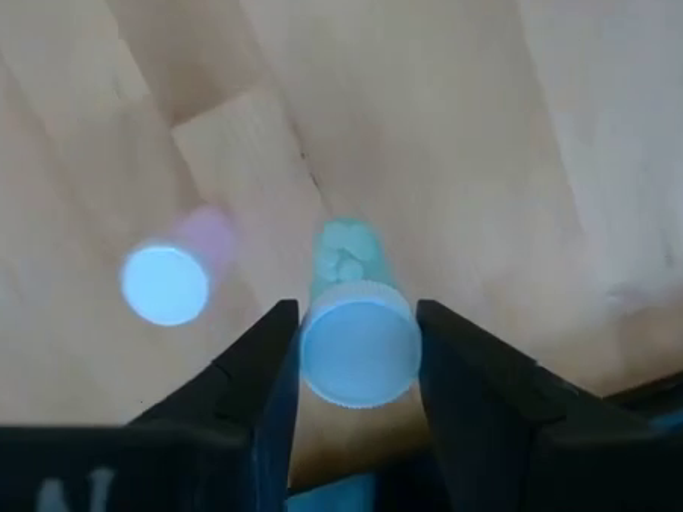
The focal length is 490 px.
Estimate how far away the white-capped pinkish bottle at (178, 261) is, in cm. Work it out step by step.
Real size ≈ 2.6 cm
Opposite edges: (162, 235), (207, 305)
Size in the image = √((207 − 162)² + (305 − 235)²) = 83 px
Distance from the camera = focal length × real size / size in the image = 490 × 2.6 / 83 = 15.3 cm
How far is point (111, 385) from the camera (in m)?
0.232
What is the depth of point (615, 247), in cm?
20.6
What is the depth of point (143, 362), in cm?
22.8
